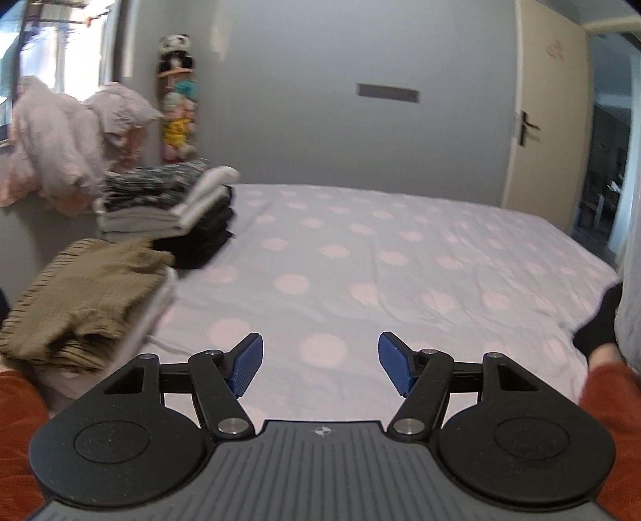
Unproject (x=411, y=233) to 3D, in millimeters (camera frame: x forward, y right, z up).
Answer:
(865, 268, 103)

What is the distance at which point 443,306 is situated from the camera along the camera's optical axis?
539 mm

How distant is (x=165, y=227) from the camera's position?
1.756 feet

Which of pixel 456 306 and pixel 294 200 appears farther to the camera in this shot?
pixel 294 200

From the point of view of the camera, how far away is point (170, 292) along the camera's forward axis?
489 mm

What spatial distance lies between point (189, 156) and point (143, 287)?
73.29 inches

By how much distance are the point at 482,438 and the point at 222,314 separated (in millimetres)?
484

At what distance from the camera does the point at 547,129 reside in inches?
59.59

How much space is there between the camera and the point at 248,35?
157.7cm

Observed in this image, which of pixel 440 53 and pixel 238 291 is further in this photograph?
pixel 440 53

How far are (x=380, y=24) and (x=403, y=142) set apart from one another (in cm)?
88.4

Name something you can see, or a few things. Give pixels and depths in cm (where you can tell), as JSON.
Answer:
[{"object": "cream door", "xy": [548, 120], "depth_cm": 148.3}, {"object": "grey wall", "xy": [340, 120], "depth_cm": 182.6}, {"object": "folded olive-brown garment", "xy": [84, 304]}, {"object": "polka-dot bed sheet", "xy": [380, 261], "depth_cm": 68.7}]

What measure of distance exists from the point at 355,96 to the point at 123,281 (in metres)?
1.87

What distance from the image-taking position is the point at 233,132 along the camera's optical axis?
191.1cm

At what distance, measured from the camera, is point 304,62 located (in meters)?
1.66

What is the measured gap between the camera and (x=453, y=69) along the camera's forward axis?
153.9cm

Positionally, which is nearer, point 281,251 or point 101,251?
point 101,251

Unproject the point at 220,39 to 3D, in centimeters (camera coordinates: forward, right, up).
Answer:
(159.1, -73.9, 164.5)
